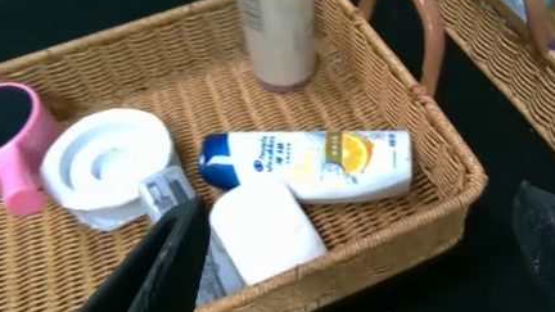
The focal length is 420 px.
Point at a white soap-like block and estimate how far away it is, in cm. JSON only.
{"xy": [261, 233], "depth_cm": 28.7}
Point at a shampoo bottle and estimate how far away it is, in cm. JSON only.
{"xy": [308, 164], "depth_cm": 31.4}
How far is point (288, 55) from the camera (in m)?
0.366
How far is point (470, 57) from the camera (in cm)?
41.7
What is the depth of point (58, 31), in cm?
47.5
